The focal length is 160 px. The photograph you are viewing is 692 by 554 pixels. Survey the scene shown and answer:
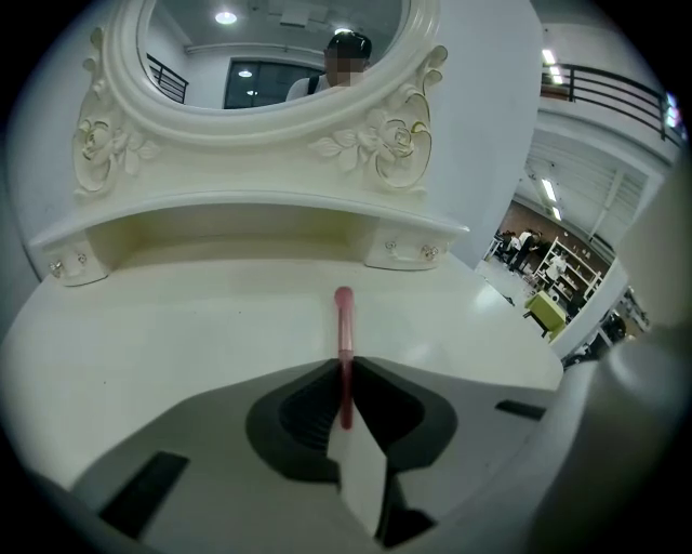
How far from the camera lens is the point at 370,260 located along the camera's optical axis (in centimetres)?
23.1

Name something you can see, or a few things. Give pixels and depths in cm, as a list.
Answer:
- thin pink stick (345, 315): 14.0 cm

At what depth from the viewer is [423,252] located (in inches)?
9.15

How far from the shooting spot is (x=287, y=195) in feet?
0.464

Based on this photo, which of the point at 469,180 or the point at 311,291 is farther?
the point at 469,180

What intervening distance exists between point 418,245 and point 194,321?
0.916 feet

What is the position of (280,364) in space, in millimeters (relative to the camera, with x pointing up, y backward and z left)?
(-62, -107, 46)

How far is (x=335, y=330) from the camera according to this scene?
0.464 ft

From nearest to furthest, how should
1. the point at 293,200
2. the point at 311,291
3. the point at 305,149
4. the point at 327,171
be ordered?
the point at 293,200 < the point at 311,291 < the point at 305,149 < the point at 327,171

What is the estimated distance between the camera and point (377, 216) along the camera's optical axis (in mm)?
192

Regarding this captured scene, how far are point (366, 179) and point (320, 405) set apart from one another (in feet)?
1.001

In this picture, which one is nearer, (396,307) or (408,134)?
(396,307)

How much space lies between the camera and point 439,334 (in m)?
0.157

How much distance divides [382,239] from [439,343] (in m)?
0.143

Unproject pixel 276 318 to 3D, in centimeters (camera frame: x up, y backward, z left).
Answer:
(-3.6, -13.7, 6.0)

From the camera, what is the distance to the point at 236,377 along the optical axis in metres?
0.090

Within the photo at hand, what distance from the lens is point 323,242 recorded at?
27.0cm

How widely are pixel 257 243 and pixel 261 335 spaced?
162 mm
